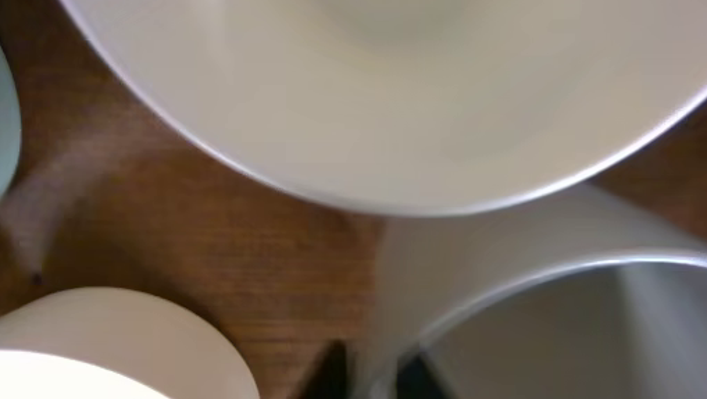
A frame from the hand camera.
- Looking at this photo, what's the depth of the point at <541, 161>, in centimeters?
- Approx. 5.2 centimeters.
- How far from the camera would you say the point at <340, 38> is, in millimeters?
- Approx. 121 millimeters.
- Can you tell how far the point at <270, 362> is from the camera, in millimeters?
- Approx. 174 millimeters.
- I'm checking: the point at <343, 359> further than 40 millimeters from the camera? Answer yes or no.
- Yes.
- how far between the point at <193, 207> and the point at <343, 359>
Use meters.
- Approx. 0.089 meters.
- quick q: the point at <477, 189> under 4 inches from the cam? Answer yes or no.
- Yes.
